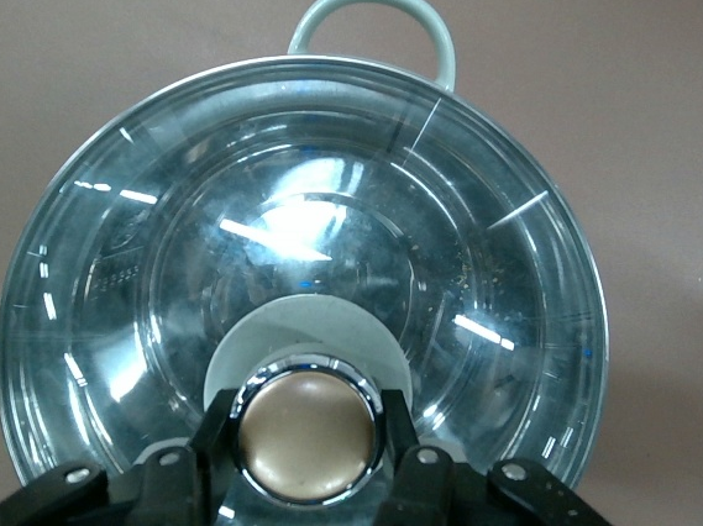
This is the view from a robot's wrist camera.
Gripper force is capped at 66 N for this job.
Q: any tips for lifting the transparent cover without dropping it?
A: Grip the knob firmly, lift straight up
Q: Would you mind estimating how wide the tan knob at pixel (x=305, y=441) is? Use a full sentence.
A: Edge to edge, the tan knob at pixel (x=305, y=441) spans 1.5 inches.
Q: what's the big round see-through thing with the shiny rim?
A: A clear pot lid
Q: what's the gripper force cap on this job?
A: The gripper force is capped at 66 N.
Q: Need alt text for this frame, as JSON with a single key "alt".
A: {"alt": "Black gripper fingers around the round knob of a clear lid, seen from above, with a pale looped handle at the far edge"}
